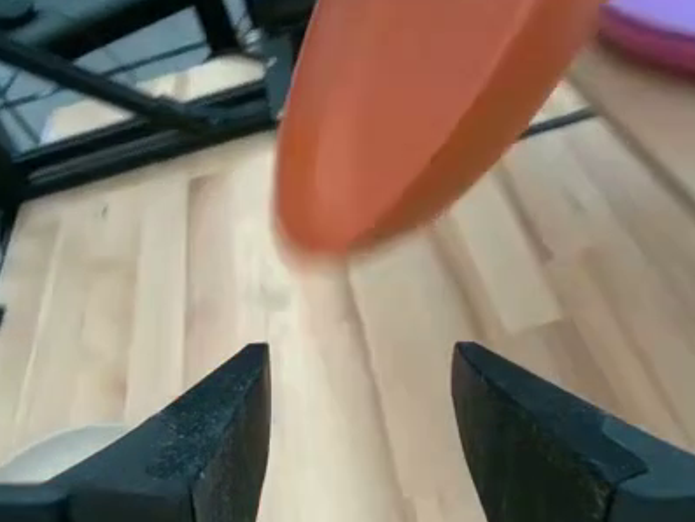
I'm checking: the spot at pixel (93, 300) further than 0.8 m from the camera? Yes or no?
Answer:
no
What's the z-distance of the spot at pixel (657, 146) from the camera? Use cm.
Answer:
~27.4 cm
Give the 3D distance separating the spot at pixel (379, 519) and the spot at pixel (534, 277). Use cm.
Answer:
~20.2 cm
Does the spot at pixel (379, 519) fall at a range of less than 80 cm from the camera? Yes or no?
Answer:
yes
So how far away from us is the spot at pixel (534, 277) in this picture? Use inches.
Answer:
~16.5 in
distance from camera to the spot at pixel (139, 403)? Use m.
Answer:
~0.410 m
